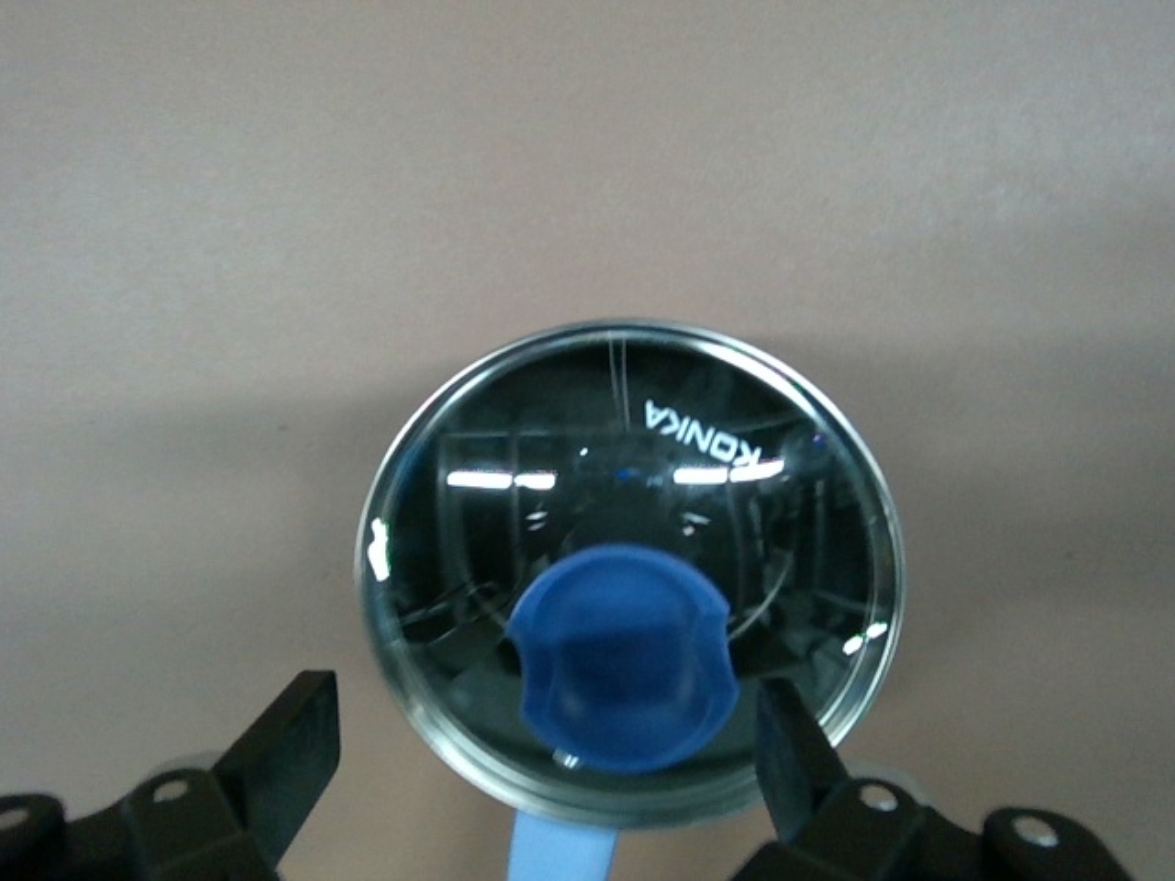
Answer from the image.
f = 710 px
(1) Do you know how wide the lid located at column 663, row 448 is?
Solution: 172 millimetres, roughly.
(2) How far away from the viewer does the lid located at column 663, row 448 sit?
Solution: 209 millimetres or so.
